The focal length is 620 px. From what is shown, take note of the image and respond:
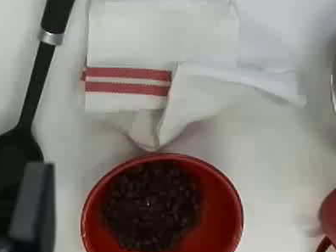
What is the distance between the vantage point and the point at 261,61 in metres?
0.577

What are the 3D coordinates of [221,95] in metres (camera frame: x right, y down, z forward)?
(0.046, -0.027, 0.547)

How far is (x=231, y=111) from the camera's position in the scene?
611 mm

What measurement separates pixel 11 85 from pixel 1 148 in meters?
0.069

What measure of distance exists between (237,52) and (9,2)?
0.220m

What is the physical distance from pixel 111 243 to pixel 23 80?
0.186 m

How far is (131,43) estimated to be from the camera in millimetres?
560

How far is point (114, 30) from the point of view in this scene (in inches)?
22.04

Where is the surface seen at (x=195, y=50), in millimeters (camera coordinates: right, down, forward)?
(23, -66, 550)

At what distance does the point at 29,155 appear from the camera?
0.596 metres

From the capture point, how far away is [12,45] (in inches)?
23.64

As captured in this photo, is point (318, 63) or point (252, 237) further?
point (252, 237)

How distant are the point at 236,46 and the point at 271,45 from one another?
0.178ft

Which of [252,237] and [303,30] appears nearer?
[303,30]

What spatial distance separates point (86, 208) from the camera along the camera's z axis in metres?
0.568

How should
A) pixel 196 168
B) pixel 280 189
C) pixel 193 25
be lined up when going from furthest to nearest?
pixel 280 189
pixel 196 168
pixel 193 25

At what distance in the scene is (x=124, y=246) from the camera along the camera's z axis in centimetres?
62.9
